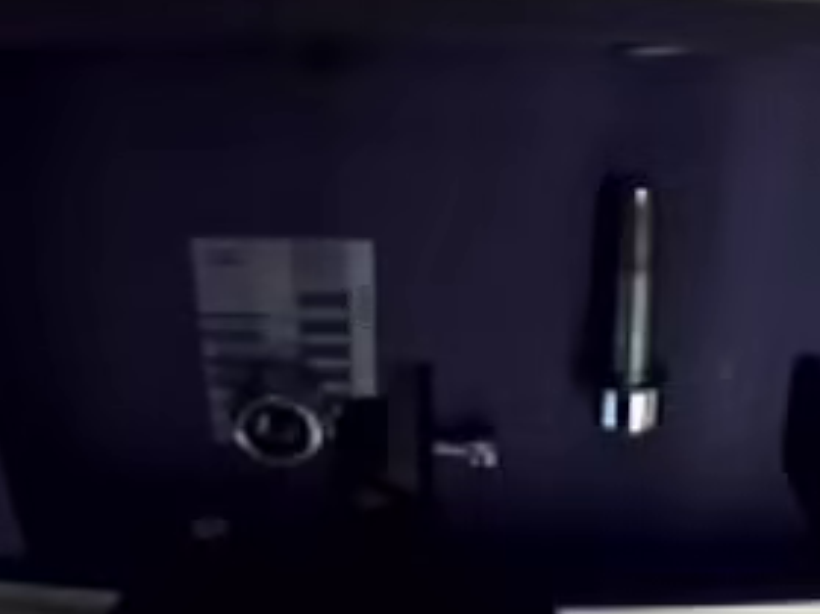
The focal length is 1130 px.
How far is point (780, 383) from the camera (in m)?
0.232
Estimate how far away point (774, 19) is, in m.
0.184
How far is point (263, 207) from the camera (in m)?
0.215
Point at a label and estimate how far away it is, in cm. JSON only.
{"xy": [283, 286], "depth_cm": 22.4}
